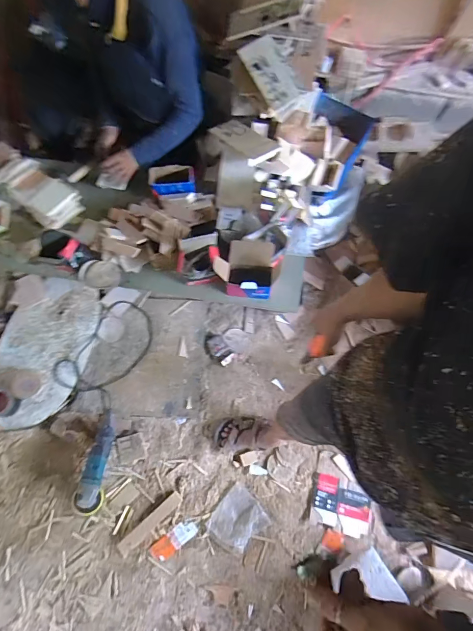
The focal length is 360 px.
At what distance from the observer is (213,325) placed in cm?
144.9

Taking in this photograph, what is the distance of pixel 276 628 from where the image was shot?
3.872 ft

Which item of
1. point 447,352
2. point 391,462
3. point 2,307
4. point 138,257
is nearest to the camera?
point 447,352

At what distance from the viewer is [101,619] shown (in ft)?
3.92

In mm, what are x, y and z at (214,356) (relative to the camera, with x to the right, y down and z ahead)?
(-86, 159, 1399)

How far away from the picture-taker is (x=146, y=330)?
142.7 cm

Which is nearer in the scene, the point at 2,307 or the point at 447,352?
the point at 447,352

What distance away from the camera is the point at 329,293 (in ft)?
5.06

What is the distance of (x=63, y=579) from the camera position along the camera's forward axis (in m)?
1.22

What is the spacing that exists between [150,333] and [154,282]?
278mm

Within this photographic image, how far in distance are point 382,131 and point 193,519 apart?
1.79 metres

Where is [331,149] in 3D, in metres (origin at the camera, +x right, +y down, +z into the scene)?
(0.370, -0.646, 1.406)

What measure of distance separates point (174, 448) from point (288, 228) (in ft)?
2.91

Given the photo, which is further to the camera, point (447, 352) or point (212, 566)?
point (212, 566)

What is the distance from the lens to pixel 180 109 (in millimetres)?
1255

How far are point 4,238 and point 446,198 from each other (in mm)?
1427

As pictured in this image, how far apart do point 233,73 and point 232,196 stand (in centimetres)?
41.6

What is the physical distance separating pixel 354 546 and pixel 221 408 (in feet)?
2.13

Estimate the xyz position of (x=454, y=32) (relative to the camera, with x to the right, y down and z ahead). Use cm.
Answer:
(89.7, -116.4, 148.6)

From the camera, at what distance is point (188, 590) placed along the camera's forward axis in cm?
120.4

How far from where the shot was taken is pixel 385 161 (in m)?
1.67

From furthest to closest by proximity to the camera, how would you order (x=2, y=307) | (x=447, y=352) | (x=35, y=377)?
(x=2, y=307) > (x=35, y=377) > (x=447, y=352)
